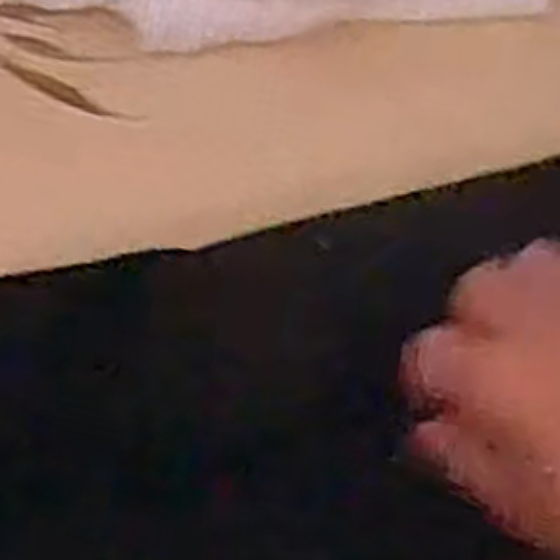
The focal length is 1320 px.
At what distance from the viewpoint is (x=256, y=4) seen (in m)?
0.526

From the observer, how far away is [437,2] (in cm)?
53.8

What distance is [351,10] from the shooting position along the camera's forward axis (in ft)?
1.742

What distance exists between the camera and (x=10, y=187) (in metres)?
0.520

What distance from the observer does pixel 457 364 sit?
41.3cm

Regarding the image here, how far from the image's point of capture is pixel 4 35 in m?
0.556

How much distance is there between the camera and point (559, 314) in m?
0.425

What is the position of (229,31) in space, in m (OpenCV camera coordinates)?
(-0.020, -0.101, 0.531)

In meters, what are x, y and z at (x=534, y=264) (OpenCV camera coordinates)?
(0.084, -0.005, 0.439)

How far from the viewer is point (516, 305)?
42.8 cm

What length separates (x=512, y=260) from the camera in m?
0.441

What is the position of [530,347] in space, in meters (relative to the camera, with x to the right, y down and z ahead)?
(0.079, 0.021, 0.418)
